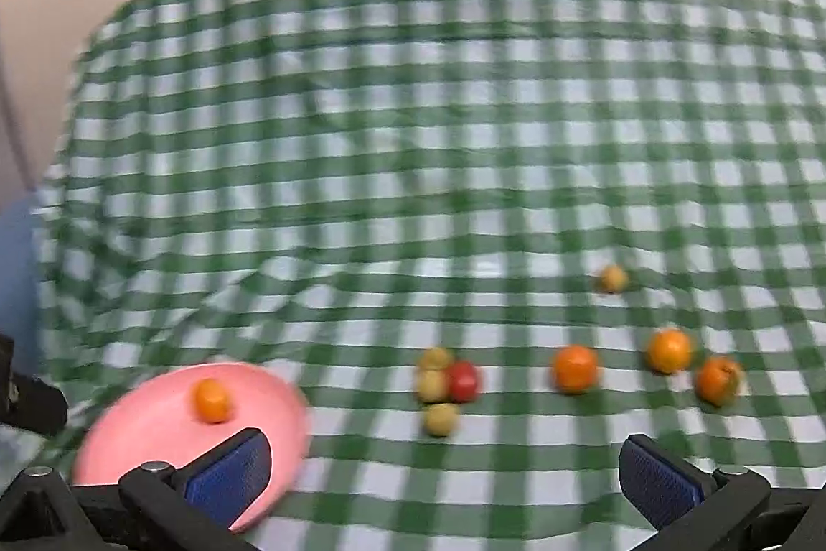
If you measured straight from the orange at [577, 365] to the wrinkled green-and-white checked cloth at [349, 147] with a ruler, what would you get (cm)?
40.3 cm
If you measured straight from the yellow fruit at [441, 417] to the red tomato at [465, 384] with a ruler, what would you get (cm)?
4.0 cm
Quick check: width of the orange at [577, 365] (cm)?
3.6 cm
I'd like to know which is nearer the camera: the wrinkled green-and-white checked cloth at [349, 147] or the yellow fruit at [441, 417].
the yellow fruit
